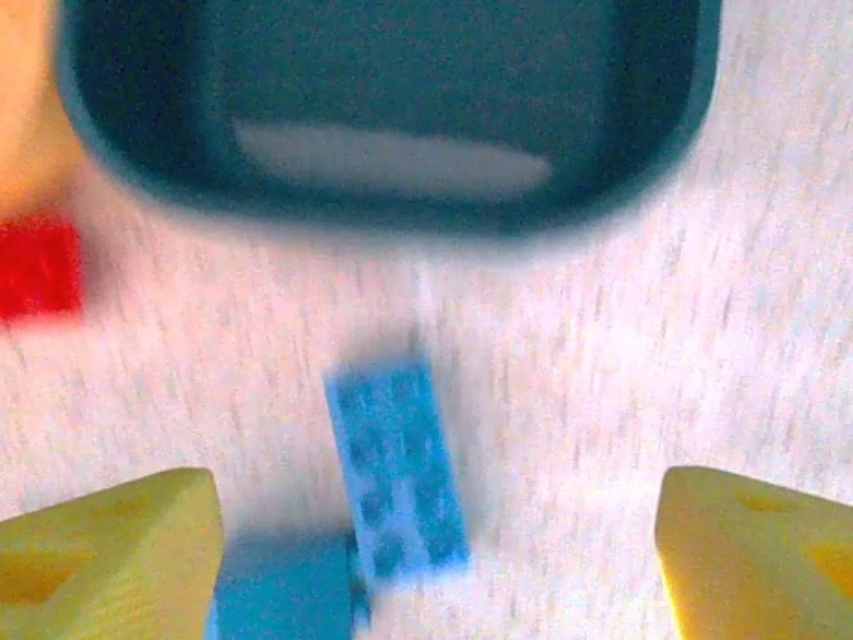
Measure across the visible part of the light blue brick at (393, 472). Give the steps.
Actual size ~ 3.2 cm
Edge pixels: (345, 481), (453, 461)
Size in pixels = sqrt((453 - 345)**2 + (481 - 461)**2) = 110 px
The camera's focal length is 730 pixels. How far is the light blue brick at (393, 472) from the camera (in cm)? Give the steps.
Depth = focal length * actual size / size in pixels = 730 * 3.2 / 110 = 21.2 cm
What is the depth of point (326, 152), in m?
0.24
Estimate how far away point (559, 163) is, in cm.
23.5
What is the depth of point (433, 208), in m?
0.23
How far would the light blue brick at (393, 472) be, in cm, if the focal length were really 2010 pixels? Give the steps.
Depth = focal length * actual size / size in pixels = 2010 * 3.2 / 110 = 58.5 cm
